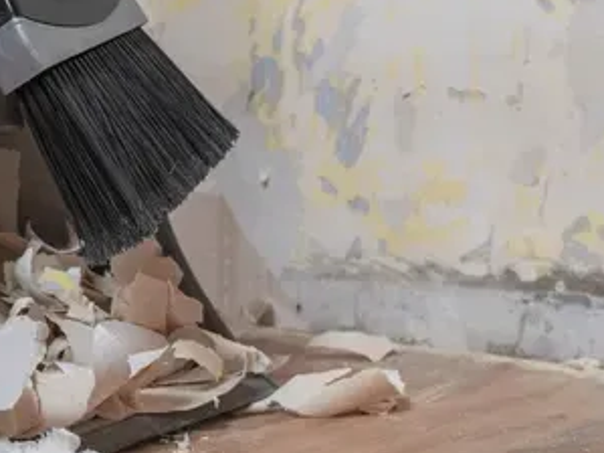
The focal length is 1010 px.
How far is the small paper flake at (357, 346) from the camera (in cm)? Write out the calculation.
Opposite edges: (311, 337), (393, 352)
Physical size ≈ 8.6 cm
Apparent size = √((393 − 311)² + (352 − 337)²) = 83 px
Depth = focal length × physical size / apparent size = 1010 × 8.6 / 83 = 104.7 cm
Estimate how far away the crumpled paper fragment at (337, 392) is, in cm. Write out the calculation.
Opposite edges: (247, 409), (407, 397)
Physical size ≈ 12.7 cm
Apparent size = √((407 − 247)² + (409 − 397)²) = 160 px
Depth = focal length × physical size / apparent size = 1010 × 12.7 / 160 = 80.2 cm
